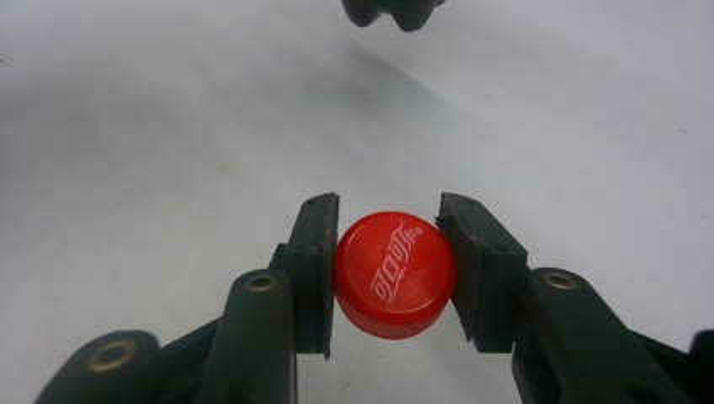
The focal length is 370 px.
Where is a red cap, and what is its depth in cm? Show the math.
Position in the image: (396, 275)
Endpoints: (394, 211), (394, 339)
Apparent span = 339 - 211 = 128 px
Real span ≈ 3.0 cm
Distance from the camera = focal length · real span / apparent span = 370 · 3.0 / 128 = 8.7 cm
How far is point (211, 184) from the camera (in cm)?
20.3
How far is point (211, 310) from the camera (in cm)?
16.7
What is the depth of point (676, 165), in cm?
19.1
